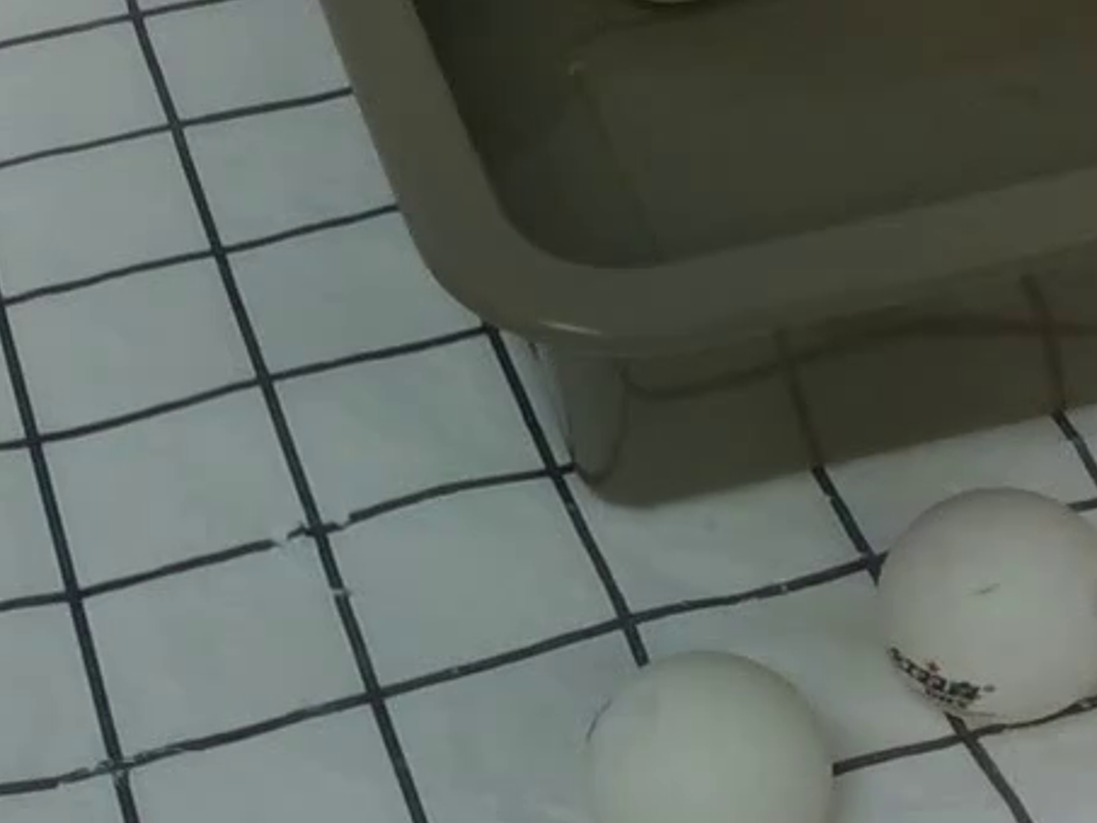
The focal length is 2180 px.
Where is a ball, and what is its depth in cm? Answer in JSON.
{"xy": [713, 766], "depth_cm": 34.7}
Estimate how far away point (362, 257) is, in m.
0.465
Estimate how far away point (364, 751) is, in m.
0.390
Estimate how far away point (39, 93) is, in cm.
50.3
